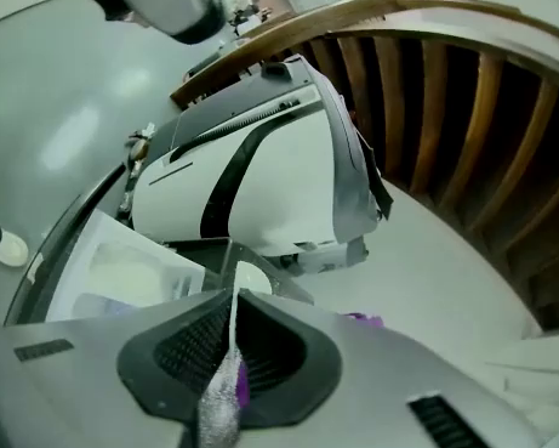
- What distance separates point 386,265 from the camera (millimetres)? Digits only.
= 1359
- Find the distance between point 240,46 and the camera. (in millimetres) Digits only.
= 843
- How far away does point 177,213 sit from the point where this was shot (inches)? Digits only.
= 19.5
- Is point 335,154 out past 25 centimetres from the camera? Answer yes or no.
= yes
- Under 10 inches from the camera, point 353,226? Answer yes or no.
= no
